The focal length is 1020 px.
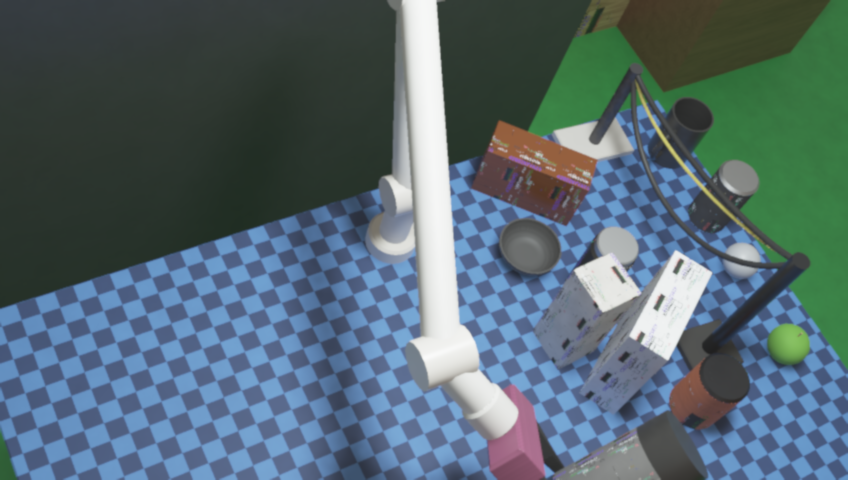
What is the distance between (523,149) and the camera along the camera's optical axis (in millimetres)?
1520

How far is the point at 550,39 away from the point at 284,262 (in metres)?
0.755

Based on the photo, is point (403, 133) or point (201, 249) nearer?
point (403, 133)

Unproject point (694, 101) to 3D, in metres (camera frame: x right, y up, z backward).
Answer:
(0.439, 0.225, -1.650)

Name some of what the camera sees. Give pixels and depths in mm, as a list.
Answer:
- mug (692, 119): 1680 mm

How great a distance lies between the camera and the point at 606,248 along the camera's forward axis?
4.625 feet

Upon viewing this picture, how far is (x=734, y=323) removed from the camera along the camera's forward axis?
1.431 m

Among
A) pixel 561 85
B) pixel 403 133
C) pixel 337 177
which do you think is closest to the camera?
pixel 403 133

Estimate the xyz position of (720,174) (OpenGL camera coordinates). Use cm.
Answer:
(45.4, 10.0, -155.6)

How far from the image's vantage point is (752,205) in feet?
9.612

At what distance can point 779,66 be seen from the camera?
3247 millimetres

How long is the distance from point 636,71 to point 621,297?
38.7cm

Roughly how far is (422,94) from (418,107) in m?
0.016

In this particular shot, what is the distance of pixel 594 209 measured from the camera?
162.3 cm

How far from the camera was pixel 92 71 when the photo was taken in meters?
1.400

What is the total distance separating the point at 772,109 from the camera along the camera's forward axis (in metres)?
3.143

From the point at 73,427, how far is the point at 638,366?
2.381ft

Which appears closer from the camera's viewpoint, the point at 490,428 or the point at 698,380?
the point at 490,428
